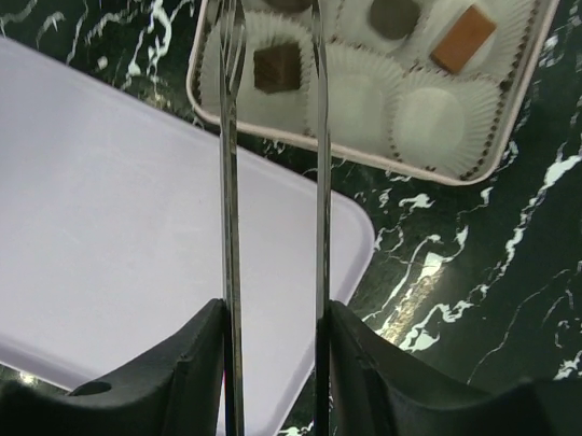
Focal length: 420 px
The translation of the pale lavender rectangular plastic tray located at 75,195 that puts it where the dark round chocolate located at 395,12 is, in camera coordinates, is 214mm to the right, 105mm up and 42mm back.
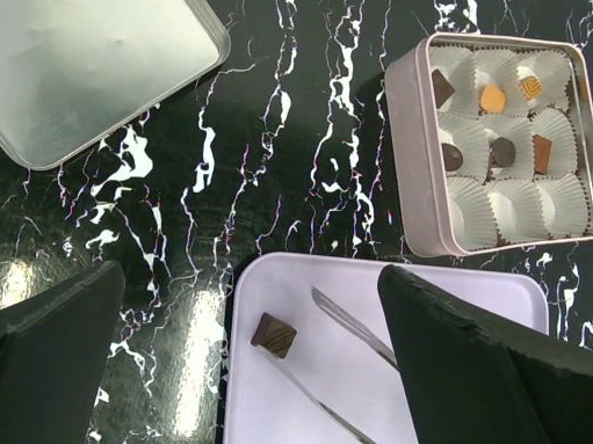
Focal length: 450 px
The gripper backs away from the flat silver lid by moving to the right.
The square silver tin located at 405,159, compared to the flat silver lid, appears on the right side in the image.
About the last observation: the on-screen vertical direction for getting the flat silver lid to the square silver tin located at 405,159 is down
